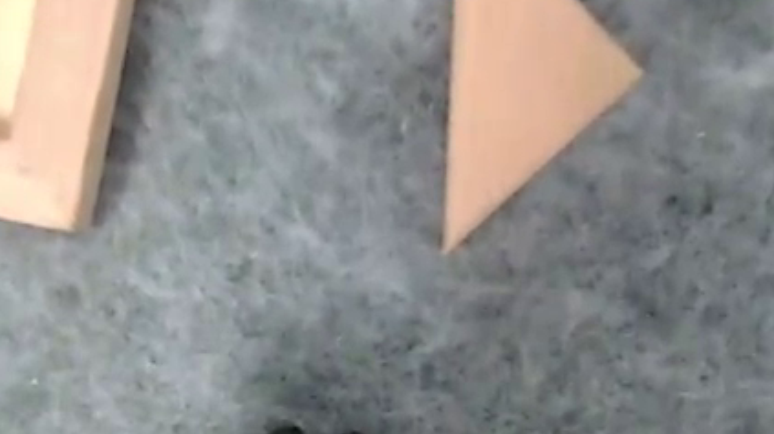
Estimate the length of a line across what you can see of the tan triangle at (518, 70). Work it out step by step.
Real size ≈ 2.5 cm
Opposite edges: (451, 67), (640, 76)
Size in the image = √((640 - 451)² + (76 - 67)²) = 189 px
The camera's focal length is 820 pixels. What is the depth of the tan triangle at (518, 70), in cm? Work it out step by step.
Distance from the camera = focal length · real size / size in the image = 820 · 2.5 / 189 = 10.8 cm
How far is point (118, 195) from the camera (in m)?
0.115
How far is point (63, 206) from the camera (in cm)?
10.5
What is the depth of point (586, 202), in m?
0.122
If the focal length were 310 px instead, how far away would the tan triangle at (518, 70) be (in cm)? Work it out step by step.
Distance from the camera = focal length · real size / size in the image = 310 · 2.5 / 189 = 4.1 cm
